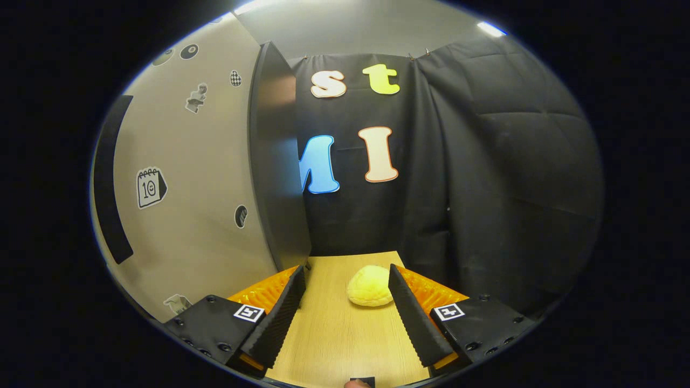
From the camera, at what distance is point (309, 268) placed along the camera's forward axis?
669mm

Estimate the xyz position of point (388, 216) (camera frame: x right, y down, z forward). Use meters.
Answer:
(0.207, 0.104, 0.816)

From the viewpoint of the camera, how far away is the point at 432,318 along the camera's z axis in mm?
60

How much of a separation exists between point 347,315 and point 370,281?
134 mm

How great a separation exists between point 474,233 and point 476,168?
320mm

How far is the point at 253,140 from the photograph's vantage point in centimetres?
28.7

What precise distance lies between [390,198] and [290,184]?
1.597 feet

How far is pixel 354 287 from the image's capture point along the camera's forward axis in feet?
1.397

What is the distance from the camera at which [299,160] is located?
0.741 metres

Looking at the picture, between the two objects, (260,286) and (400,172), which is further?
(400,172)

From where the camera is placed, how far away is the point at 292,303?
96 mm

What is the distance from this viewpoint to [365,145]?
0.767m

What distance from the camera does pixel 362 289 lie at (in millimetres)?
409

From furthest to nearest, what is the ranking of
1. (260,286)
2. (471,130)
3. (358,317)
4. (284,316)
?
(471,130) > (358,317) > (260,286) > (284,316)

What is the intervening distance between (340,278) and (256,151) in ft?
1.805

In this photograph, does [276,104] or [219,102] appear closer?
[219,102]

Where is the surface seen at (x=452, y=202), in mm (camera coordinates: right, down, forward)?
(496, 25, 692)
